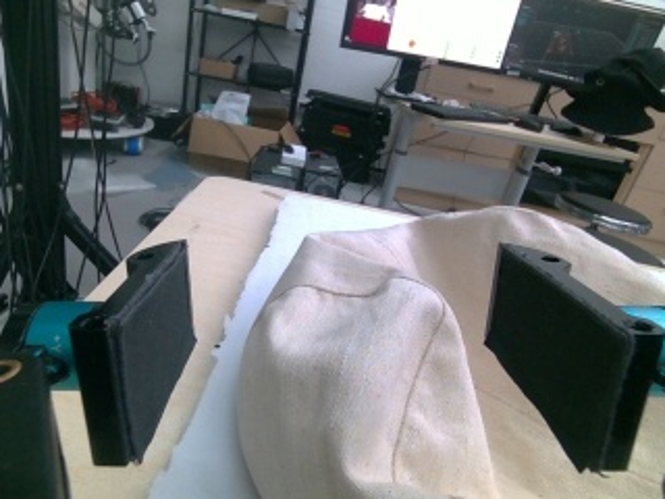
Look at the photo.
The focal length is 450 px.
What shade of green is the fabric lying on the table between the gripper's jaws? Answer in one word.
Beige

Q: distance between pixel (223, 165) and the spot near (408, 352)?
2.68 m.

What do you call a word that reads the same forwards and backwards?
A word that reads the same both ways is called a palindrome.

In this picture, how far from the camera is pixel (418, 325)?
0.16 m.

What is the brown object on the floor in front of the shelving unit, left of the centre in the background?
It is an open cardboard box.

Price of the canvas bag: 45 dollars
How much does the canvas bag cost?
45 dollars

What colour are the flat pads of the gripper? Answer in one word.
Black

Distance of pixel (242, 69) from the lens?
3.24 m.

which of the spot near (408, 352) and pixel (595, 154) does the camera see from farther away
Pixel (595, 154).

